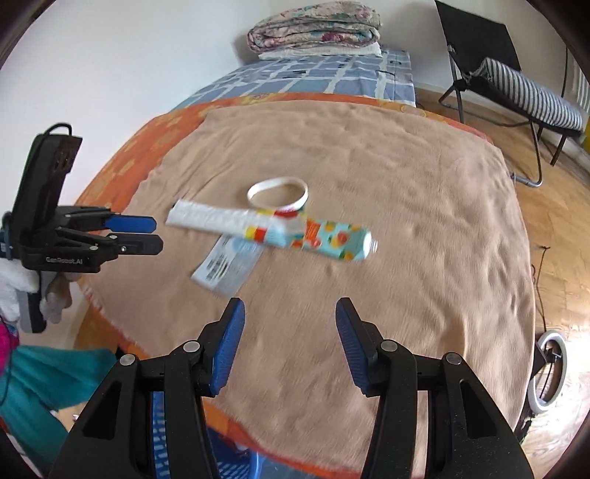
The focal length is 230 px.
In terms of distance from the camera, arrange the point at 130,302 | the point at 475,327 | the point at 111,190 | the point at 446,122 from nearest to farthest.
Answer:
the point at 475,327 < the point at 130,302 < the point at 446,122 < the point at 111,190

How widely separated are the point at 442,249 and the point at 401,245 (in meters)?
0.05

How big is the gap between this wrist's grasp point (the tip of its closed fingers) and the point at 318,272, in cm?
8.8

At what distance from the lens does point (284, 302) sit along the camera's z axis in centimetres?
20.2

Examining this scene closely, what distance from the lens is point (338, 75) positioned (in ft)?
2.03

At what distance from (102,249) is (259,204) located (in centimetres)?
18.0

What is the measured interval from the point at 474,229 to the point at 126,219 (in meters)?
0.39

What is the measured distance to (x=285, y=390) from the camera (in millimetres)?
163

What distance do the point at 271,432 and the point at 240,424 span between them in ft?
0.10

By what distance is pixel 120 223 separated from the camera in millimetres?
193

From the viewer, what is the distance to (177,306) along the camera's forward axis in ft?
0.73

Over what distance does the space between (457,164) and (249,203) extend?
30.9cm

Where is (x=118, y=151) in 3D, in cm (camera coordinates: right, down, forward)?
(-67.0, -36.4, 64.3)

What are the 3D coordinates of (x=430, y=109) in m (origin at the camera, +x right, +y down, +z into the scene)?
(0.821, -0.793, 0.962)

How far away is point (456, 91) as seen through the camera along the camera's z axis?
65.6 cm

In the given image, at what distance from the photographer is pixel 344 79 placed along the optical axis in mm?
580

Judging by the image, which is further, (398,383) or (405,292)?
(405,292)

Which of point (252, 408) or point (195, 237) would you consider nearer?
point (252, 408)

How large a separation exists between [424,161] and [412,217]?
109 mm

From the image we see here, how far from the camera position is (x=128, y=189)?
41.3 centimetres

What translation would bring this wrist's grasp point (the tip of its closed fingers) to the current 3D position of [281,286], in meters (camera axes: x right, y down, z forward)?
(-0.009, 0.003, 0.082)

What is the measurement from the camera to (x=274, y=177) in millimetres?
295

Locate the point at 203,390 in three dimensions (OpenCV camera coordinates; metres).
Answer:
(-0.030, 0.050, 0.062)

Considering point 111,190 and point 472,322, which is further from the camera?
point 111,190

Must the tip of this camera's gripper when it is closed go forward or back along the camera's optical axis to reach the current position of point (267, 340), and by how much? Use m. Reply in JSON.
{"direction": "forward", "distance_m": 0.058}

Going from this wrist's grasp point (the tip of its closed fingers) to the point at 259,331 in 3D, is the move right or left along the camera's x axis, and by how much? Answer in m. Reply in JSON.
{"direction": "left", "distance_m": 0.028}

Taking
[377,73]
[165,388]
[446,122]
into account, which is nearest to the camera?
[165,388]
